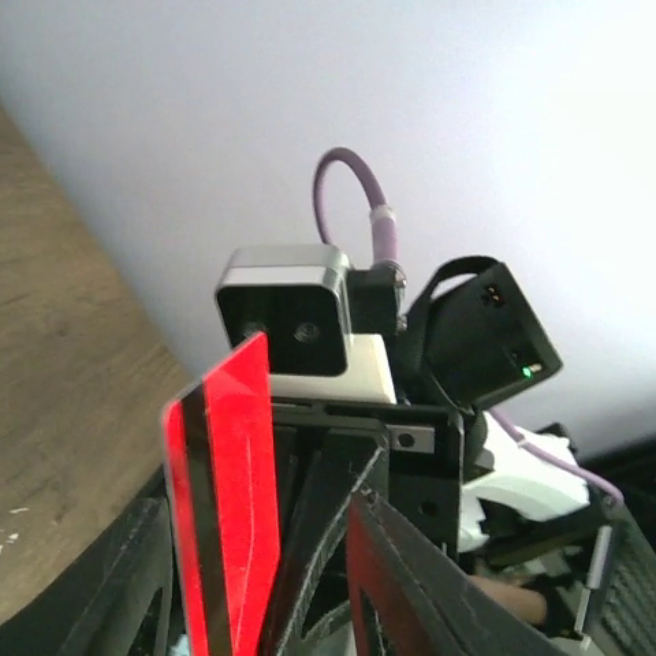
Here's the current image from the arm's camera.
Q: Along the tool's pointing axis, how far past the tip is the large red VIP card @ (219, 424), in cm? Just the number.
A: 2.1
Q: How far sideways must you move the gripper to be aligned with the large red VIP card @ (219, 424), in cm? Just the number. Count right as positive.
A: -0.8
